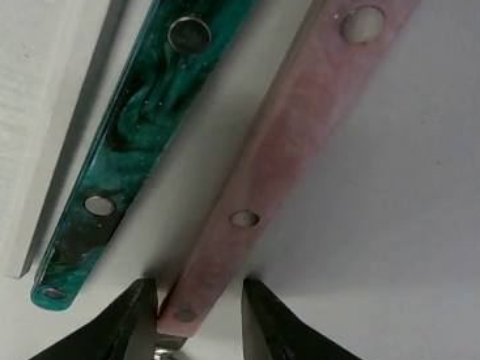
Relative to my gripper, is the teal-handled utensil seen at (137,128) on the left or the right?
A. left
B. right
A
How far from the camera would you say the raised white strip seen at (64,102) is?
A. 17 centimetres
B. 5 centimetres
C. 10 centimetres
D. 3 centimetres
C
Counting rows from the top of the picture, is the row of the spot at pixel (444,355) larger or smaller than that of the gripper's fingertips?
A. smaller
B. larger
B
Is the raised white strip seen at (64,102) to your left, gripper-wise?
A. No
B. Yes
B
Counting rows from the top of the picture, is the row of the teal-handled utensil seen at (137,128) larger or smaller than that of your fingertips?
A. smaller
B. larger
A
